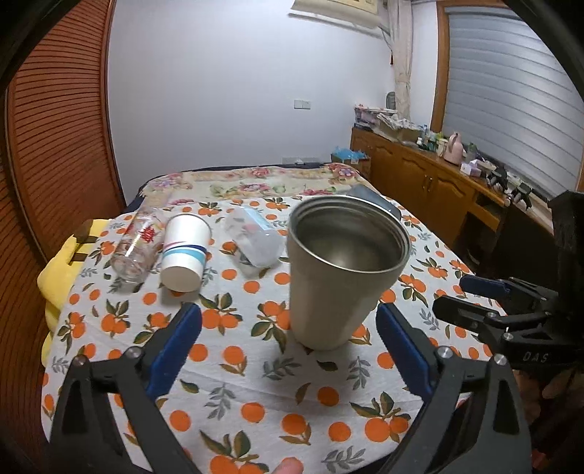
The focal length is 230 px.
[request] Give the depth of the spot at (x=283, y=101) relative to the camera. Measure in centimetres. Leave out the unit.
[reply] 184.1
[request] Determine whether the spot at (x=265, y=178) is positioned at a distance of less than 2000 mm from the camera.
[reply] yes
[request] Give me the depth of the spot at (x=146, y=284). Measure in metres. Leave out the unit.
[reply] 0.254
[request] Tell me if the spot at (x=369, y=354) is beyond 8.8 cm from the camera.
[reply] yes
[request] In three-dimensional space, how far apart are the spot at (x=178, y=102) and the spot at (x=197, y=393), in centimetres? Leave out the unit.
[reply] 219.3
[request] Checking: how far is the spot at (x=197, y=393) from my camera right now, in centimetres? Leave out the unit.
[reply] 15.8
